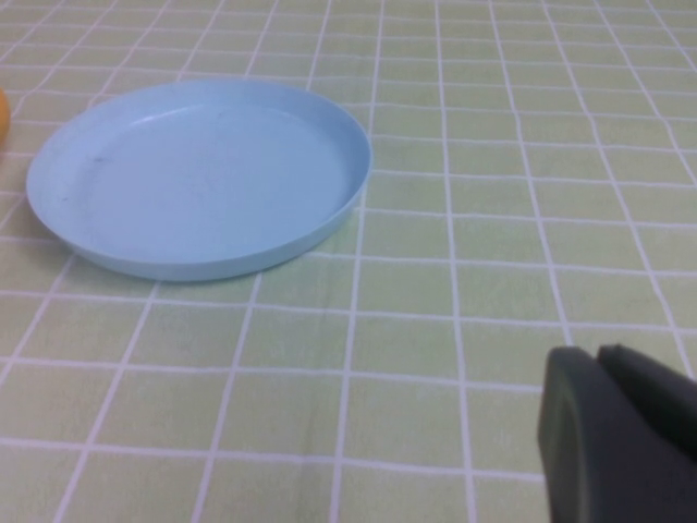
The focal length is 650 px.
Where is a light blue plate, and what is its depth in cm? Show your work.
Pixel: (207, 179)
Endpoints: (27, 190), (369, 171)
Span in the image = √((369 - 27)² + (190 - 171)²) = 343 px
Physical span ≈ 17.9 cm
Depth = focal length × physical span / span in the image = 650 × 17.9 / 343 = 33.9 cm
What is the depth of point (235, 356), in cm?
28.5
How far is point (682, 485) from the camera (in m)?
0.074
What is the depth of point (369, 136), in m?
0.415
